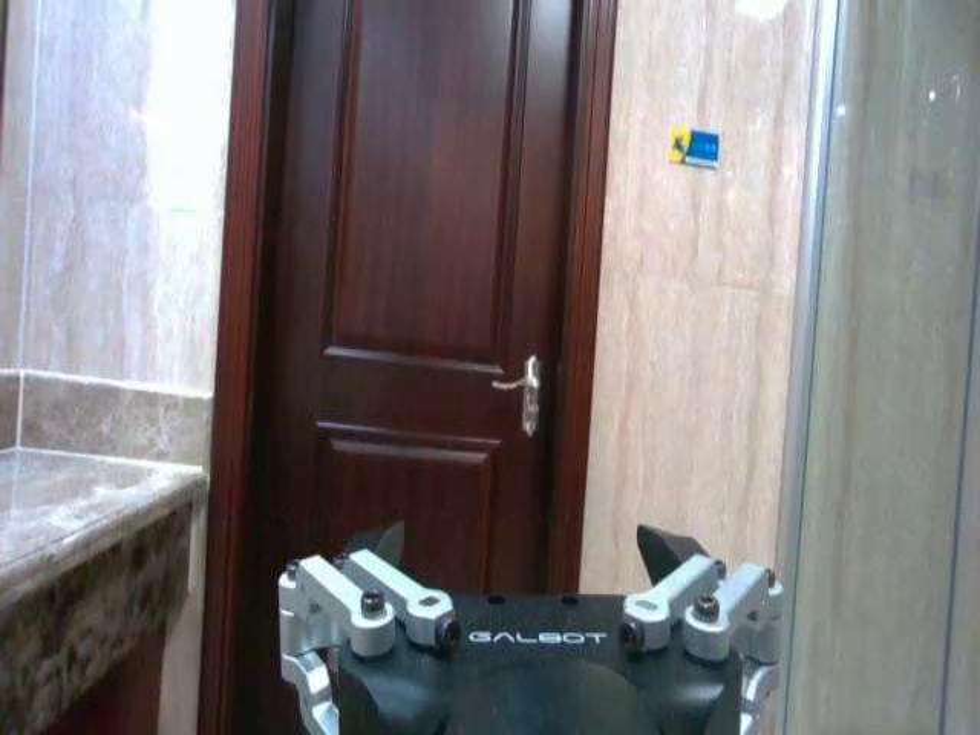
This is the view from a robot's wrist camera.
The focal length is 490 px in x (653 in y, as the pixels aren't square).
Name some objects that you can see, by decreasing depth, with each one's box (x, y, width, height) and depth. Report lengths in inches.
1. dark brown wooden door: [236, 0, 340, 732], 46.6 in
2. blue and yellow sign: [669, 127, 51, 41], 46.0 in

